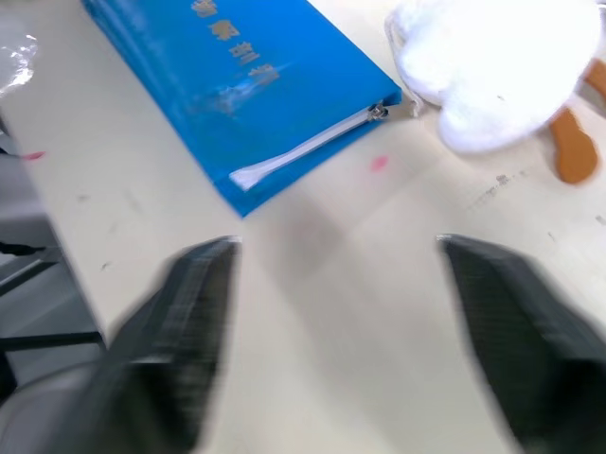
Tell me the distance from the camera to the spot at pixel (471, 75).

about 14.5cm

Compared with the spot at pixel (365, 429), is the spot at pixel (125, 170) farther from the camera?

yep

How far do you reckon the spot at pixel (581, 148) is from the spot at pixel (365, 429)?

about 13.9cm

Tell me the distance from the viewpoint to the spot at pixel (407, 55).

about 15.6cm

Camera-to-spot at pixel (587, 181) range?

about 14.9cm

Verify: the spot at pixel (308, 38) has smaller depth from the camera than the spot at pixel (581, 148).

nope

